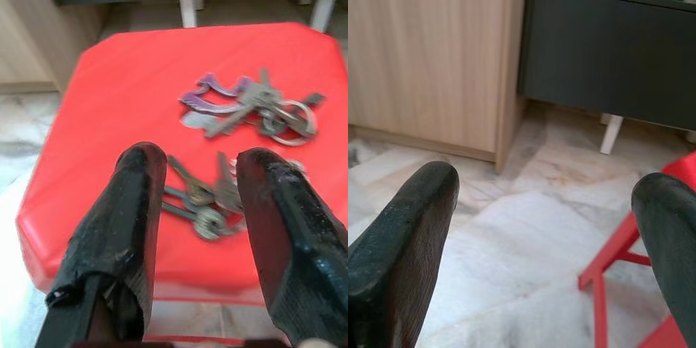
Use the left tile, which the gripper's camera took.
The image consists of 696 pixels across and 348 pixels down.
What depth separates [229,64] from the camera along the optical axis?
256 mm

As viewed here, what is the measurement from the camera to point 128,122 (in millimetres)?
233

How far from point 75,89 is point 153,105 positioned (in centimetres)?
8.1

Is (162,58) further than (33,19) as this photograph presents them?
No

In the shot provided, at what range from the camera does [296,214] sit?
6.1 cm

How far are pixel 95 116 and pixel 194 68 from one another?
9.6 centimetres

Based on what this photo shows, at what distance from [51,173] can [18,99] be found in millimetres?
899

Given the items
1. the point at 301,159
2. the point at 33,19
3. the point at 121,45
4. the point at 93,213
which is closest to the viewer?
the point at 93,213

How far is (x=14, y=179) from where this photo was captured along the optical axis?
2.663 ft

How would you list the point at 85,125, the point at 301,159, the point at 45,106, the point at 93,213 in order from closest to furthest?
the point at 93,213 → the point at 301,159 → the point at 85,125 → the point at 45,106

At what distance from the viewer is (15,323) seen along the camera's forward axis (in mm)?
604

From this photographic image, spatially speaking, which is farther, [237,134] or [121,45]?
[121,45]

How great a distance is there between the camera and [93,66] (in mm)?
285

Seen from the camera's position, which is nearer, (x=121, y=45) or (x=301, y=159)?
(x=301, y=159)

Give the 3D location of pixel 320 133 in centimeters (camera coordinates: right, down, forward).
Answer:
(10.3, -2.9, 20.2)

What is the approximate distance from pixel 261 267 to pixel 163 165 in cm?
4.2

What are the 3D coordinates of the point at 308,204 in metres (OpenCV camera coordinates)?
(0.029, 0.007, 0.062)

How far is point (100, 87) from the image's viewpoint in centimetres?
26.4

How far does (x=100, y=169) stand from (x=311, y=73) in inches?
7.29

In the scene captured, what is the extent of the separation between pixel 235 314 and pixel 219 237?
0.451 m

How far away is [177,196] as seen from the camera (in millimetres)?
188

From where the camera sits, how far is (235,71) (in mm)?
250

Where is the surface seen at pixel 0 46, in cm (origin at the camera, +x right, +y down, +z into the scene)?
(-45.6, -33.5, 78.9)
